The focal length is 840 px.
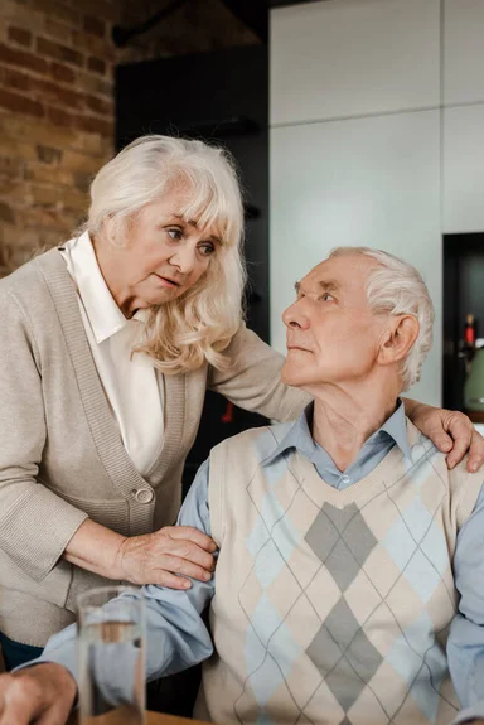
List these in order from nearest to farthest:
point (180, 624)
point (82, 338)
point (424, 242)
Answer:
point (180, 624), point (82, 338), point (424, 242)

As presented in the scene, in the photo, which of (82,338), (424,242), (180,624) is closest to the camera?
(180,624)

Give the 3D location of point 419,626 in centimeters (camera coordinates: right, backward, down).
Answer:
(28, -133, 42)

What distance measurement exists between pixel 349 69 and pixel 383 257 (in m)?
1.98

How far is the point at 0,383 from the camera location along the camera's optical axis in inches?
60.9

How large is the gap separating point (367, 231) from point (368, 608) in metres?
2.14

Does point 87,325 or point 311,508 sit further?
point 87,325

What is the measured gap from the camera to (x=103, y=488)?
1709 millimetres

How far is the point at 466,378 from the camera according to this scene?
3.14m

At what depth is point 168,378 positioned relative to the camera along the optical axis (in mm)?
1835

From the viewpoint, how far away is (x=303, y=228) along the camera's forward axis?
335 cm

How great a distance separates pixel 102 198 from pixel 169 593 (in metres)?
0.81

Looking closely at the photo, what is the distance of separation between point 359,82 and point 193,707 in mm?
2499

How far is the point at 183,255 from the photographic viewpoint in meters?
1.70

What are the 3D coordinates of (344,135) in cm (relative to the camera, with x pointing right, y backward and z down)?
(40, -327, -89)

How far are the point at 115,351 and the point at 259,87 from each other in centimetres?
197

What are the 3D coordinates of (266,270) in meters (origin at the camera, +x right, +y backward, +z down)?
(0.10, -3.40, -0.37)

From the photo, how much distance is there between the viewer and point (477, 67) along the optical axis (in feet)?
10.1

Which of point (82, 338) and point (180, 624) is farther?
point (82, 338)

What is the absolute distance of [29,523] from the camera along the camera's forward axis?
151 centimetres

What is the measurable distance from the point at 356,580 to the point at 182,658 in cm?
33

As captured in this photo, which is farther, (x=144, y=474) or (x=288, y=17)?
(x=288, y=17)

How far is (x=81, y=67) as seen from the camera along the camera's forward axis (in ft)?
11.4
